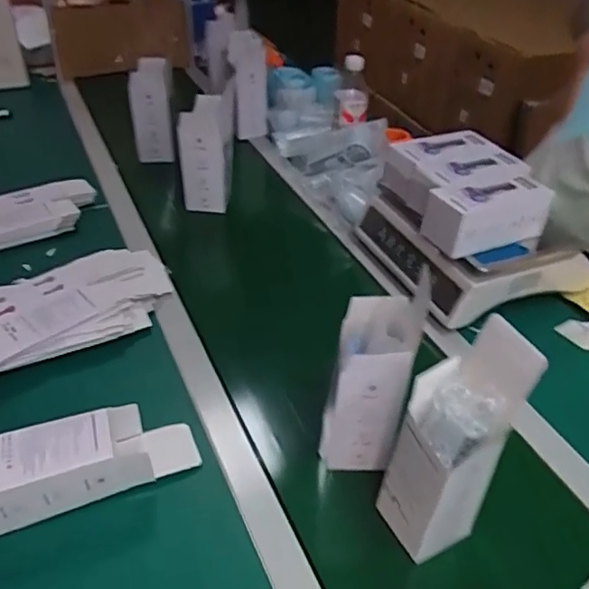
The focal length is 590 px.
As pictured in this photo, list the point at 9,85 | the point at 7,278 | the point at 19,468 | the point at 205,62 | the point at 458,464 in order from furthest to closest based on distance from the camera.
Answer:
the point at 205,62 → the point at 9,85 → the point at 7,278 → the point at 19,468 → the point at 458,464

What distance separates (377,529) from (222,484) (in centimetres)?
22.6

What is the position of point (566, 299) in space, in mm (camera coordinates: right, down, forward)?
(422, 8, 911)

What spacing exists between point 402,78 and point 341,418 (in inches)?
68.19

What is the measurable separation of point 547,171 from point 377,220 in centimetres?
33.3

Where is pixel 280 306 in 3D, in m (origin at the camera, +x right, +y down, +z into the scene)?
(-0.029, 0.025, 1.228)

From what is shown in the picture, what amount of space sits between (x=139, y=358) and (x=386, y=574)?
42.5cm

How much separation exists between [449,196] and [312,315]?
47.7 cm

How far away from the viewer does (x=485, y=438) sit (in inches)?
20.32

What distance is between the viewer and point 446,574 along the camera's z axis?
708mm

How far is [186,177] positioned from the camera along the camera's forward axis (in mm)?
1035

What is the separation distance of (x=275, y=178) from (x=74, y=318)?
0.60 m

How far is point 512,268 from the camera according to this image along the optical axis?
0.80 m

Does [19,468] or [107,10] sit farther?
[107,10]

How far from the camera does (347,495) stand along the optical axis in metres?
0.76

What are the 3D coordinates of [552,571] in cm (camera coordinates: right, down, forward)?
(27.9, 30.0, 63.7)

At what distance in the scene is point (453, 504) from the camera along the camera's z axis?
54.0cm

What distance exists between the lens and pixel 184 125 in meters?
0.98

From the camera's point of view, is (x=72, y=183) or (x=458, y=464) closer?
(x=458, y=464)

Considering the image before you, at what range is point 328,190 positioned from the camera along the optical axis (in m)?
1.11

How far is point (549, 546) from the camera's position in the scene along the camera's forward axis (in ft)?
2.11

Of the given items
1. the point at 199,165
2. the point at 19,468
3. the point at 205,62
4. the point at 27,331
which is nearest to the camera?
the point at 19,468
